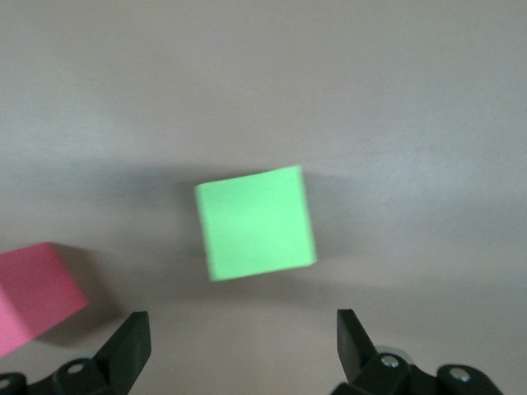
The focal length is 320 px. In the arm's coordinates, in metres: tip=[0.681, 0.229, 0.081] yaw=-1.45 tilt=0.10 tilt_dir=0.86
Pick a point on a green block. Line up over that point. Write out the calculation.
Green block: pixel (255, 221)
Going straight down, the gripper lands at: (257, 271)
Offset right in the image ≈ 0.005 m
Offset up in the image ≈ 0.046 m
Image right, in the arm's axes = (cos(yaw), sin(yaw)) = (cos(-1.45), sin(-1.45)) = (0.121, -0.993)
Image up, in the arm's axes = (-sin(yaw), cos(yaw)) = (0.993, 0.121)
Move = offset right × image right + offset up × image up = 0.005 × (0.121, -0.993) + 0.046 × (0.993, 0.121) = (0.046, 0.001) m
Target = tip + move = (0.681, 0.229) + (0.046, 0.001) = (0.727, 0.230) m
Length of the move = √(0.046² + 0.001²) = 0.046 m
Lined up to begin with (within 0.02 m)? 0.046 ≥ 0.02, so no
